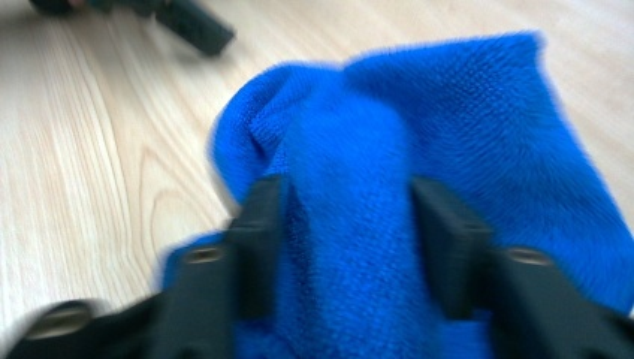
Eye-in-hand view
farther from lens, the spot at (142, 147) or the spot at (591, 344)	The spot at (142, 147).
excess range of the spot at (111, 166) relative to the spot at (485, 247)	4 inches.
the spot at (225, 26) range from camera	8 inches.
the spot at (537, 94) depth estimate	4 inches.
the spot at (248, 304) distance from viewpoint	3 inches.
